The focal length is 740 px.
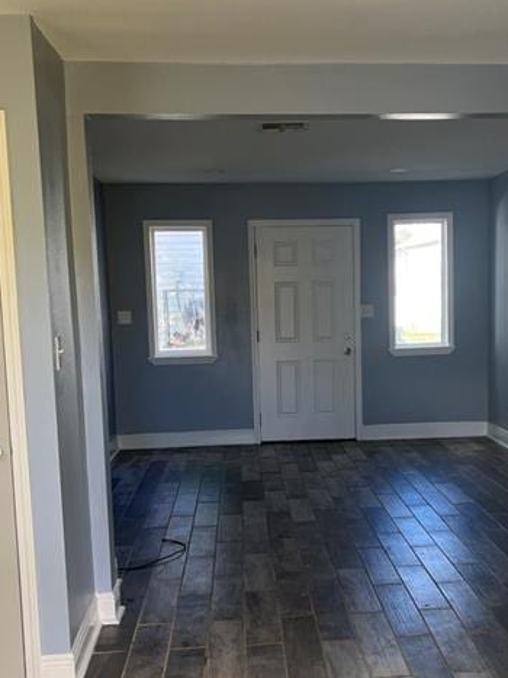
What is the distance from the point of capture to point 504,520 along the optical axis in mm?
4373

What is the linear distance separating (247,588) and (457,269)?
14.1 ft

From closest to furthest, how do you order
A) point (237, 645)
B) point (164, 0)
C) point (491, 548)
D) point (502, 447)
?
point (164, 0), point (237, 645), point (491, 548), point (502, 447)

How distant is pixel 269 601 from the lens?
3.38 meters

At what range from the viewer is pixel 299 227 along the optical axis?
685 cm

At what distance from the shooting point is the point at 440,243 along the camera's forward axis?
6.98 meters

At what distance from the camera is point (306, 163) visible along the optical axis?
18.8 feet

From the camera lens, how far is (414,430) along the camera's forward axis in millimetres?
6984

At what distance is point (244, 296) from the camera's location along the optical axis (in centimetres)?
687

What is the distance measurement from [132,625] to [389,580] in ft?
4.09

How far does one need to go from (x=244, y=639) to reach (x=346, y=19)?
242 centimetres

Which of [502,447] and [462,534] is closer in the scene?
[462,534]

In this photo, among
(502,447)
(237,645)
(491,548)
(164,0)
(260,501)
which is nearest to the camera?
(164,0)

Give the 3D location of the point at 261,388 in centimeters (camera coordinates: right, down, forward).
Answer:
(8, 47, 692)

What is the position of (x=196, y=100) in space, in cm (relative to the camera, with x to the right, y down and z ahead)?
(-22, -95, 306)

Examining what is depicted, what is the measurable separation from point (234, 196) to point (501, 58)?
396cm

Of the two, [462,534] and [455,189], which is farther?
[455,189]

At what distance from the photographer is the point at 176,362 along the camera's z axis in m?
6.86

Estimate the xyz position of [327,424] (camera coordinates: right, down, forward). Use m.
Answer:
(0.70, 0.82, 6.97)

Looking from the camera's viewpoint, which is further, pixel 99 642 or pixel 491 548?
pixel 491 548

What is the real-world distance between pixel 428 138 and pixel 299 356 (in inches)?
104

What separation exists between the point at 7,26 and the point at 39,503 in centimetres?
162

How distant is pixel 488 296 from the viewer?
693cm
